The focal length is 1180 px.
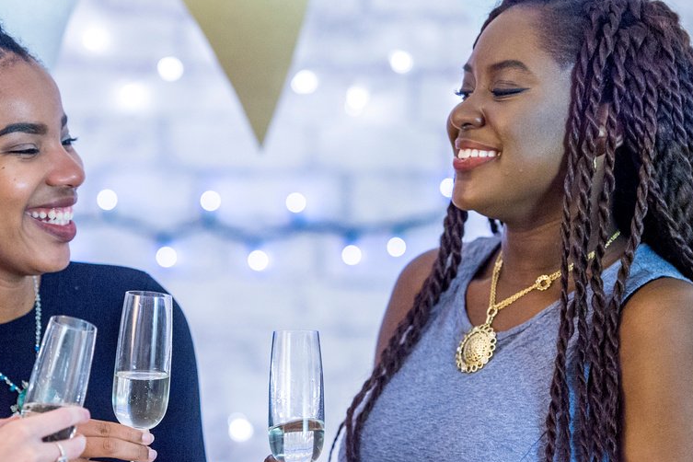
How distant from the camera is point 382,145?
117 inches

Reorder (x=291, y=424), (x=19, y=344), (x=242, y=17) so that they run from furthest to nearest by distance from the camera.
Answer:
1. (x=242, y=17)
2. (x=19, y=344)
3. (x=291, y=424)

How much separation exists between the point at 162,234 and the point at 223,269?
178 millimetres

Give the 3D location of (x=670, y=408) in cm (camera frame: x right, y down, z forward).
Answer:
(41, 23, 156)

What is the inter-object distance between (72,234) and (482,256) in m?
0.68

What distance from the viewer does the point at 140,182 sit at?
2.97 meters

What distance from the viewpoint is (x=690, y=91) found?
71.4 inches

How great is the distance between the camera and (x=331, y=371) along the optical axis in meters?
2.95

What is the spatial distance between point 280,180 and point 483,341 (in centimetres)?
127

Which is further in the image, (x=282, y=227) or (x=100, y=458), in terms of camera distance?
(x=282, y=227)

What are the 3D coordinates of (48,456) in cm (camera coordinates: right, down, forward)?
(-32, 24, 126)

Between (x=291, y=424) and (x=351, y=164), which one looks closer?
(x=291, y=424)

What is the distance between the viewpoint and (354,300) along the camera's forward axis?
2.98 m

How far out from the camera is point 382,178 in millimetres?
2984

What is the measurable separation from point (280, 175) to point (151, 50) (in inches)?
18.1

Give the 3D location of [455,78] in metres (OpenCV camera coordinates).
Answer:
(0.27, -0.38, 2.98)

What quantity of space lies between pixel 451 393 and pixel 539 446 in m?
0.17

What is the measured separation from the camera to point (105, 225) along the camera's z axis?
2.97 metres

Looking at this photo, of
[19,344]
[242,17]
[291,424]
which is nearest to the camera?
[291,424]

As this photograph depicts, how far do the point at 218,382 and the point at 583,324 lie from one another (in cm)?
147

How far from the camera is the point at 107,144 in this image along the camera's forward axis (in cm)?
297

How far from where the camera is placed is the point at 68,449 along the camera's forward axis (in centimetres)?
129

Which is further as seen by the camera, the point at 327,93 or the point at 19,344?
the point at 327,93
